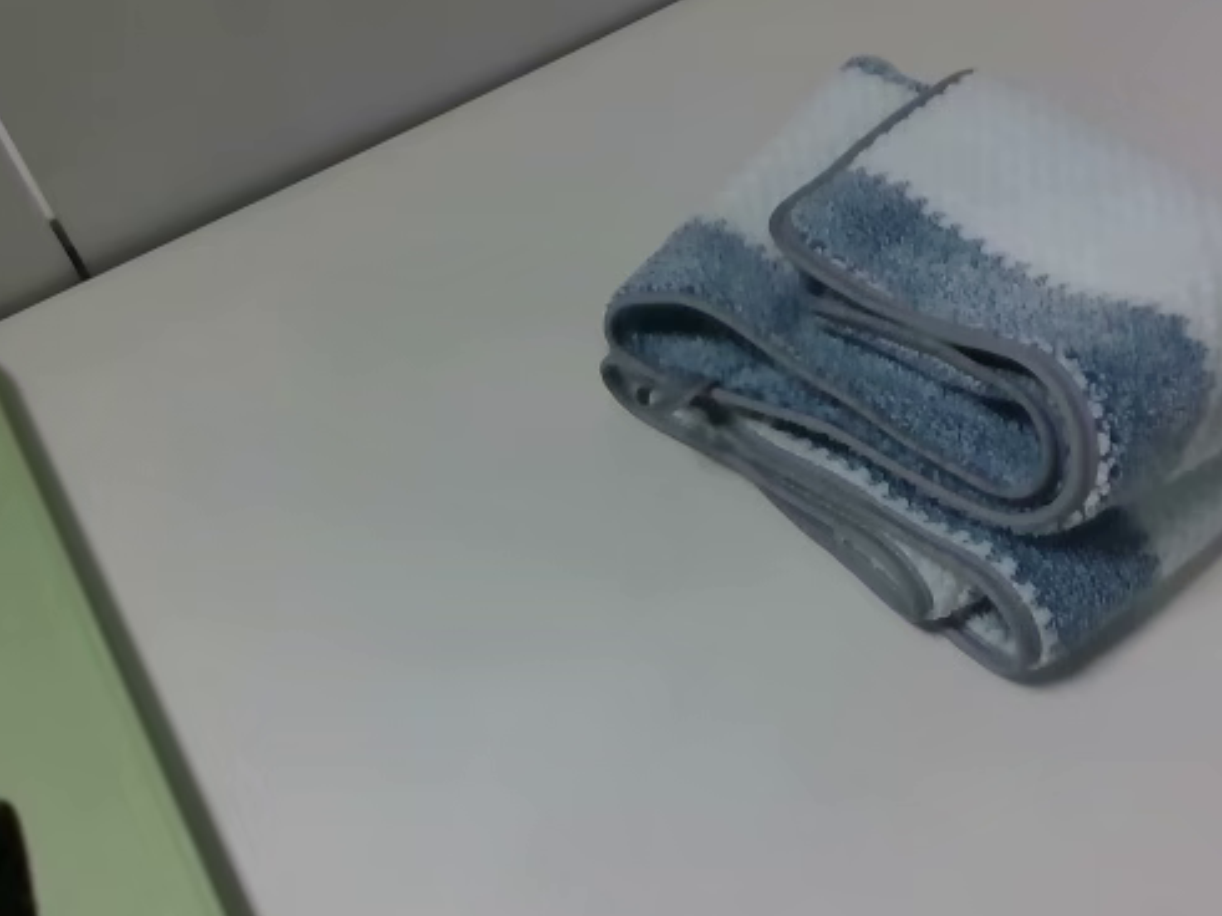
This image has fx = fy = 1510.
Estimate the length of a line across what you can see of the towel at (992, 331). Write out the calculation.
True size: about 16.2 cm
Edges: (829, 550), (1132, 146)
Apparent size = sqrt((1132 - 829)^2 + (550 - 146)^2) = 505 px
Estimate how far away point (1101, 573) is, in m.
0.449
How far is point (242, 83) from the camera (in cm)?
57.4
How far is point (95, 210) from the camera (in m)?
0.581
